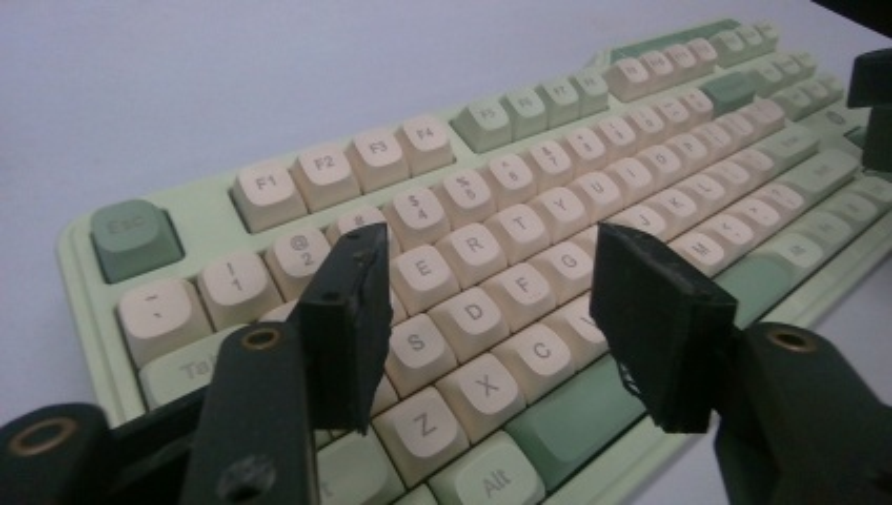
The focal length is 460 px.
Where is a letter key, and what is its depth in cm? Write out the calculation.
Pixel: (495, 306)
Edge pixels: (455, 297), (486, 347)
Apparent span = sqrt((486 - 455)^2 + (347 - 297)^2) = 59 px
Physical span ≈ 1.6 cm
Depth = focal length * physical span / apparent span = 460 * 1.6 / 59 = 12.5 cm
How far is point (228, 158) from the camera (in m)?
0.19
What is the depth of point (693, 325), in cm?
6.9
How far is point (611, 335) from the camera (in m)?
0.09
